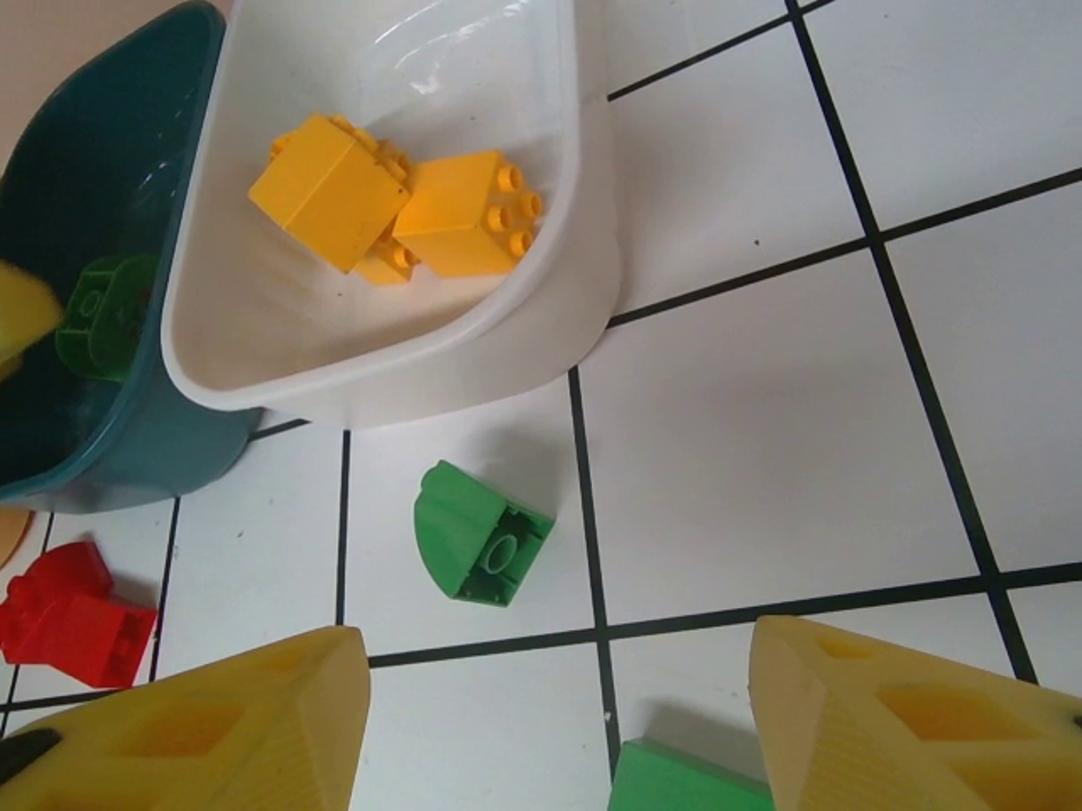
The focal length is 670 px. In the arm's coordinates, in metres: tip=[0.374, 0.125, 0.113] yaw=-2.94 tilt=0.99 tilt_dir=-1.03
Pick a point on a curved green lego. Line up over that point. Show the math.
Curved green lego: at (479, 533)
Spot straight below the gripper: (727, 689)
Error right in the picture ≈ -0.056 m
Error up in the picture ≈ 0.041 m
Picture right, in the arm's axes = (cos(yaw), sin(yaw)) = (cos(-2.94), sin(-2.94)) = (-0.980, -0.200)
Picture up, in the arm's axes = (-sin(yaw), cos(yaw)) = (0.200, -0.980)
Move = error right × picture right + error up × picture up = -0.056 × (-0.980, -0.200) + 0.041 × (0.200, -0.980) = (0.063, -0.029) m
Target = tip + move = (0.374, 0.125) + (0.063, -0.029) = (0.437, 0.096) m
Distance to move = √(0.063² + (-0.029)²) = 0.069 m
Lined up already (within 0.02 m)? 0.069 ≥ 0.02, so no
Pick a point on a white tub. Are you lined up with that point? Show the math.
White tub: at (575, 203)
Spot straight below the gripper: (727, 689)
Error right in the picture ≈ -0.008 m
Error up in the picture ≈ 0.112 m
Picture right, in the arm's axes = (cos(yaw), sin(yaw)) = (cos(-2.94), sin(-2.94)) = (-0.980, -0.200)
Picture up, in the arm's axes = (-sin(yaw), cos(yaw)) = (0.200, -0.980)
Move = error right × picture right + error up × picture up = -0.008 × (-0.980, -0.200) + 0.112 × (0.200, -0.980) = (0.030, -0.108) m
Target = tip + move = (0.374, 0.125) + (0.030, -0.108) = (0.404, 0.017) m
Distance to move = √(0.030² + (-0.108)²) = 0.112 m
Lined up (within 0.02 m)? 0.112 ≥ 0.02, so no
